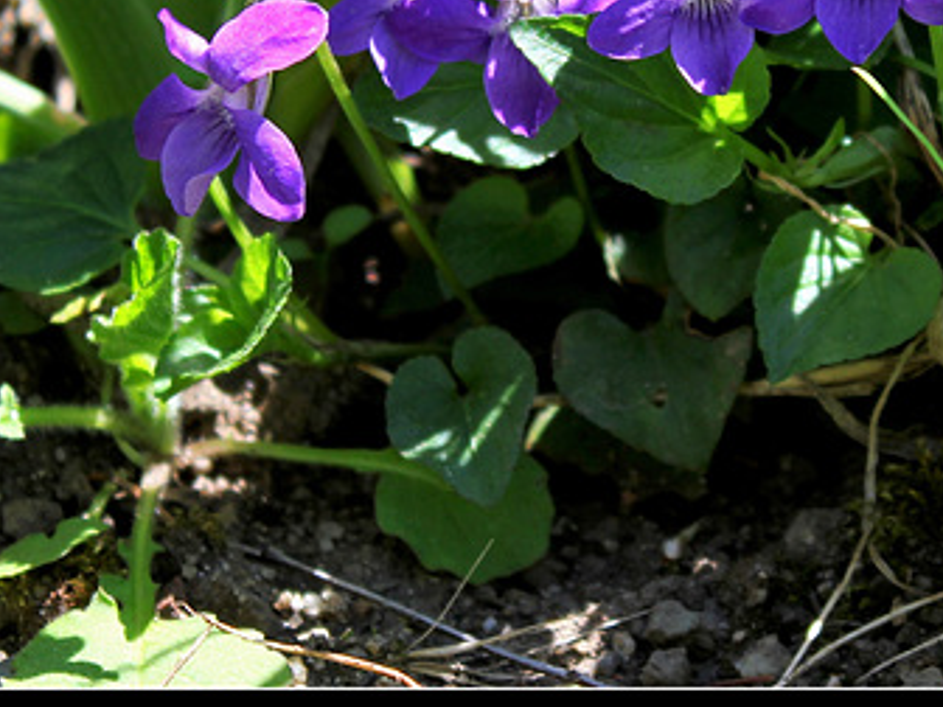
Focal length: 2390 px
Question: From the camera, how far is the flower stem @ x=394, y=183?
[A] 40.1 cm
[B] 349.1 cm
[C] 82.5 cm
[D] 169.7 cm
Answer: A

